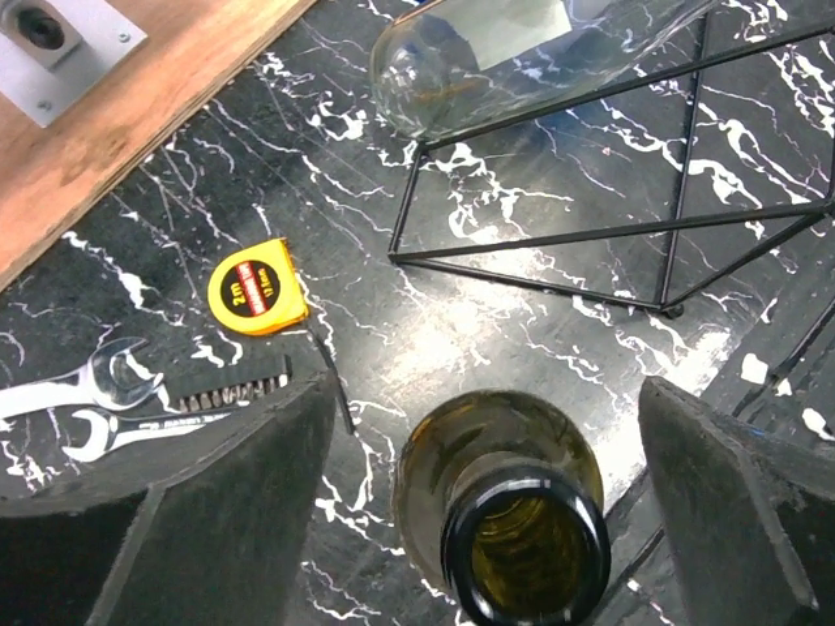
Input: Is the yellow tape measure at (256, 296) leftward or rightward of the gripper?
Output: left
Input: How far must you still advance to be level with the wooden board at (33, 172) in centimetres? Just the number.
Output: 24.6
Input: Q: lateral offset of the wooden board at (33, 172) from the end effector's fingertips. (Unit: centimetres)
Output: 32.0 to the left
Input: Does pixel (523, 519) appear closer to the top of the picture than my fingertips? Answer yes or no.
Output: No.
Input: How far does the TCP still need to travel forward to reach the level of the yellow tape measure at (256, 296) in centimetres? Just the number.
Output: 16.5
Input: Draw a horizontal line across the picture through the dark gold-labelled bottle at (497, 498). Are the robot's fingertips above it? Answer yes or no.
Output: Yes.
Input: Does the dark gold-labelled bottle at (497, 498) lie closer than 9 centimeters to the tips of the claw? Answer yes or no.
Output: Yes.
